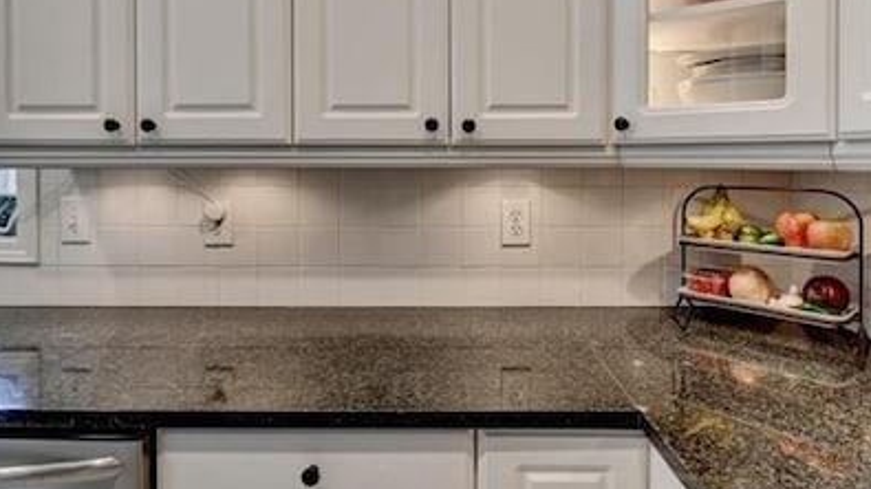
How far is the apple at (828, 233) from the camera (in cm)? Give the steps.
Opposite edges: (807, 233), (855, 236)
True size: about 10.3 cm
Apparent size = sqrt((855 - 807)^2 + (236 - 233)^2) = 48 px
Focal length: about 710 px
Distance = focal length * true size / apparent size = 710 * 10.3 / 48 = 152.4 cm
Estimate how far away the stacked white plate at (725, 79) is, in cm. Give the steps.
Opposite edges: (680, 83), (785, 79)
True size: about 21.5 cm
Apparent size = sqrt((785 - 680)^2 + (83 - 79)^2) = 105 px
Distance = focal length * true size / apparent size = 710 * 21.5 / 105 = 145.4 cm
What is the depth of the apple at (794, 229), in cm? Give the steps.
Opposite edges: (774, 221), (814, 221)
True size: about 9.0 cm
Apparent size = 814 - 774 = 40 px
Distance = focal length * true size / apparent size = 710 * 9.0 / 40 = 159.8 cm
